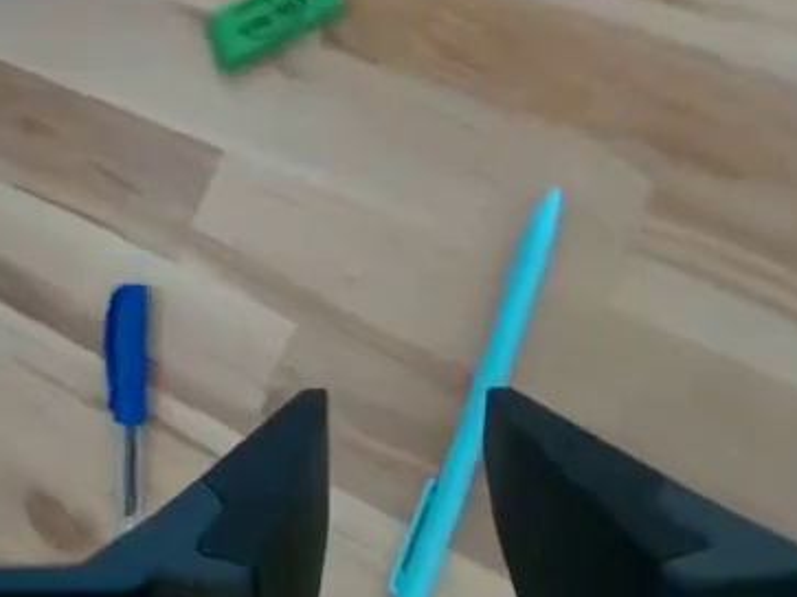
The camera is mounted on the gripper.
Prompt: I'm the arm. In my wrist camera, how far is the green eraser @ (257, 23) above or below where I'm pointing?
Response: 58 millimetres up

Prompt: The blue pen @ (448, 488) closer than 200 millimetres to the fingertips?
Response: yes

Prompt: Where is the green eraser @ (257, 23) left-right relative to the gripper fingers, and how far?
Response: 41 millimetres left

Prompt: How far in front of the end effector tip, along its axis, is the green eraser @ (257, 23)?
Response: 165 millimetres

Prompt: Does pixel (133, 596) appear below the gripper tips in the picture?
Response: yes

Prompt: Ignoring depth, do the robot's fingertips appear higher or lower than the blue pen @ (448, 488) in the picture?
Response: higher

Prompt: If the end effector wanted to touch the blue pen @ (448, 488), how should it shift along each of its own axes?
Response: 21 millimetres right, then 80 millimetres down, then 92 millimetres forward

